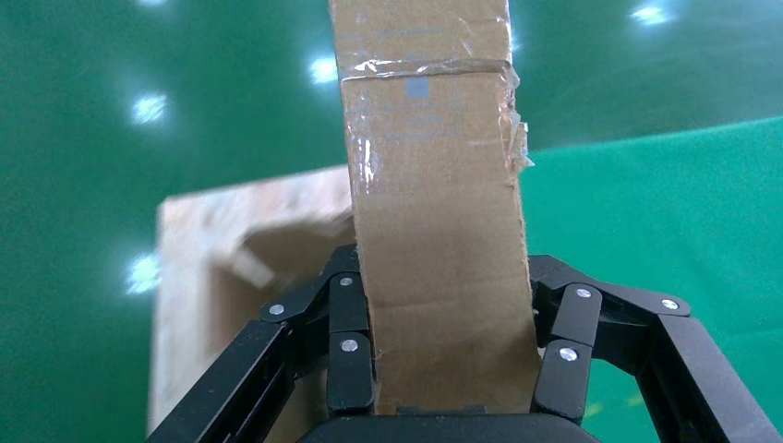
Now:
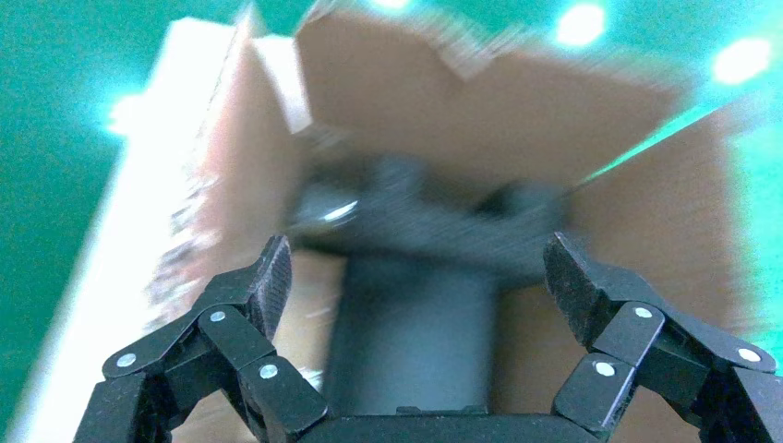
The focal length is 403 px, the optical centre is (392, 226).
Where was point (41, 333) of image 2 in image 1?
out of view
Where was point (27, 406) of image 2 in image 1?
out of view
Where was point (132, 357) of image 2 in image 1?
on the gripper
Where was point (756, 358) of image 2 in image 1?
on the gripper
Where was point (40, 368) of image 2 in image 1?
out of view
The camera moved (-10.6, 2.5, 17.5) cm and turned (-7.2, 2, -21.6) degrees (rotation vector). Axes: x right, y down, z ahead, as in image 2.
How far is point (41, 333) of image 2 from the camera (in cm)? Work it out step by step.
Match in image 1: out of view, so can't triangulate
Depth by eye ~ 34.8 cm
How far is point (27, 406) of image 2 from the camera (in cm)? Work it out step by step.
Match in image 1: out of view, so can't triangulate
Depth by eye ~ 34.0 cm
